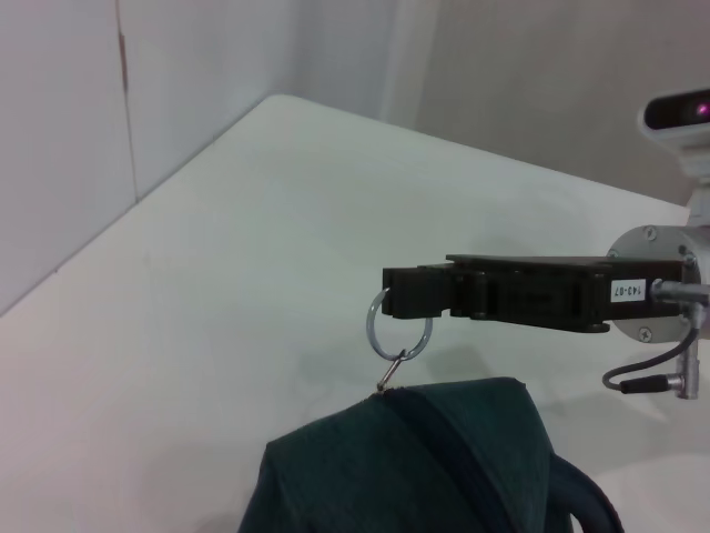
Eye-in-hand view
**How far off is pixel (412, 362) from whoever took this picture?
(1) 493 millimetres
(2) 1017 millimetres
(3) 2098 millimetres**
(1)

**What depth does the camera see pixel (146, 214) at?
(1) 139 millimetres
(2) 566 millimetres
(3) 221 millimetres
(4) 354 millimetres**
(2)

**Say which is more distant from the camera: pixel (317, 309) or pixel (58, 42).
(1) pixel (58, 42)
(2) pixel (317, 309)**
(2)

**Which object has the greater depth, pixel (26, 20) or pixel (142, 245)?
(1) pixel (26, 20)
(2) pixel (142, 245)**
(2)

